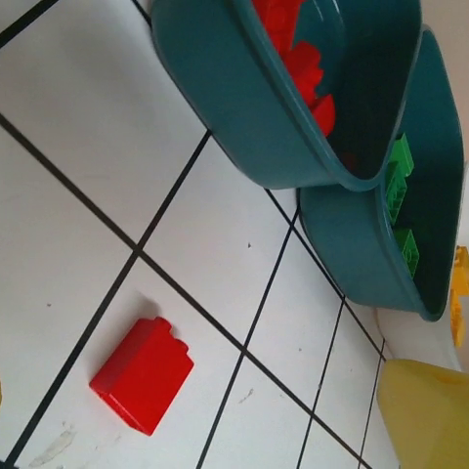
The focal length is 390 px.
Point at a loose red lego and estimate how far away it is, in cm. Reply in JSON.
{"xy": [142, 375], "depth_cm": 16.4}
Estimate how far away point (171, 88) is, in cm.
20.7
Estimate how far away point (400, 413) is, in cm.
8.6
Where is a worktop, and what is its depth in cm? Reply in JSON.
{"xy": [19, 195], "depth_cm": 14.8}
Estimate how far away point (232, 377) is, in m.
0.226
